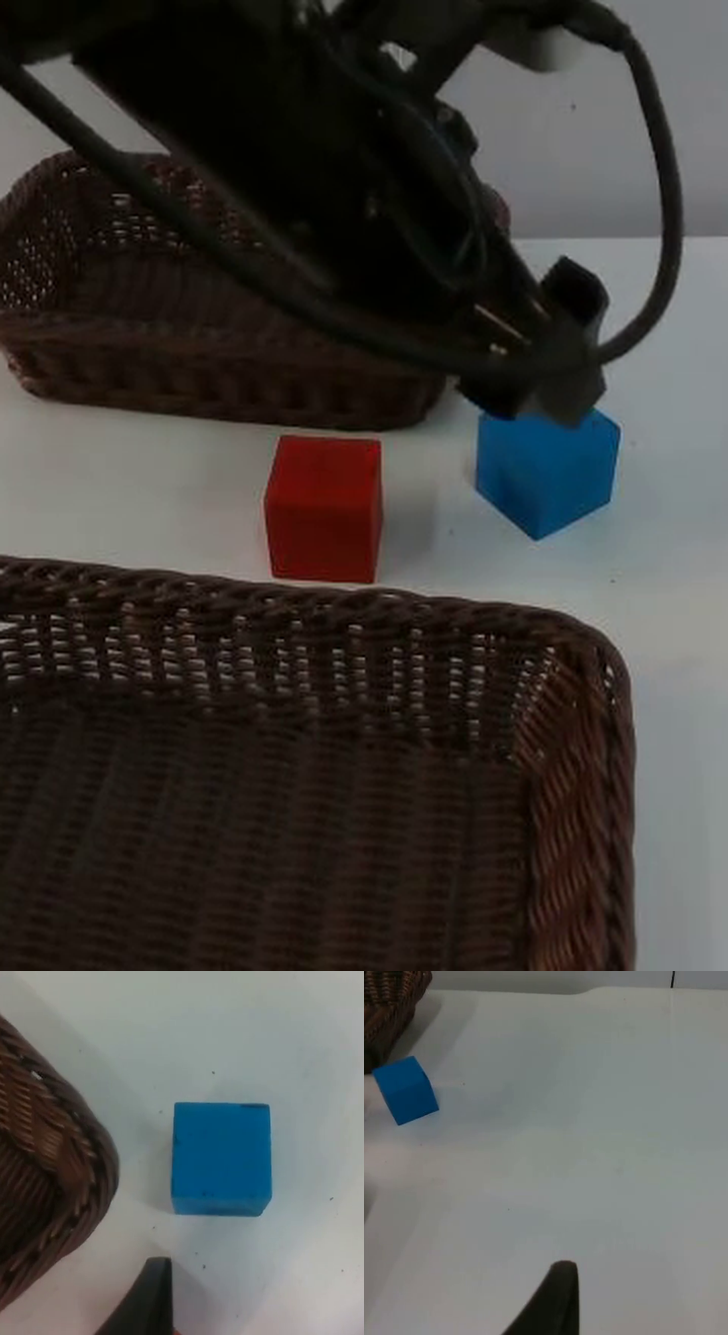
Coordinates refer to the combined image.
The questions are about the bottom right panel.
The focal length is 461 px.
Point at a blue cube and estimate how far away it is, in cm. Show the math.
Location: (406, 1090)
Edges: (395, 1062), (417, 1118)
Apparent size = sqrt((417 - 395)**2 + (1118 - 1062)**2) = 60 px
Actual size ~ 6.7 cm
Distance from the camera = focal length * actual size / apparent size = 461 * 6.7 / 60 = 51.5 cm
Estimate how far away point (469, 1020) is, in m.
0.672
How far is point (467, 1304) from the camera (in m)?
0.396
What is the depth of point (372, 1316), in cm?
39.0
